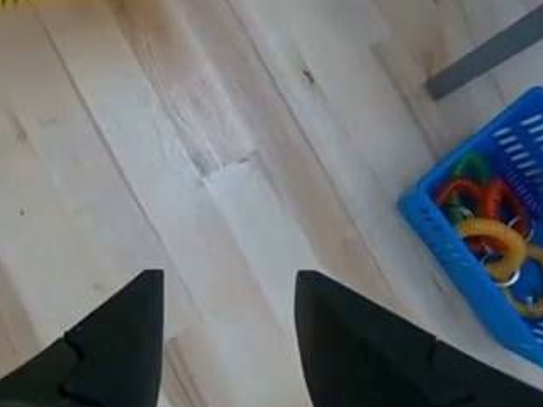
Operator: what depth is the spot at [292, 253] at
A: 129 centimeters
B: 70 centimeters
C: 38 centimeters
D: 20 centimeters
Robot: C
Operator: what depth is the spot at [39, 17] at
A: 10 centimeters
B: 18 centimeters
C: 35 centimeters
D: 5 centimeters
Robot: C
Operator: what depth is the spot at [448, 0] at
A: 43 centimeters
B: 27 centimeters
Robot: A
Operator: what depth is the spot at [90, 75] at
A: 35 centimeters
B: 73 centimeters
Robot: A
Operator: what depth is the spot at [167, 122] at
A: 24 centimeters
B: 36 centimeters
C: 54 centimeters
Robot: B
Operator: what depth is the spot at [280, 165] at
A: 26 centimeters
B: 38 centimeters
Robot: B
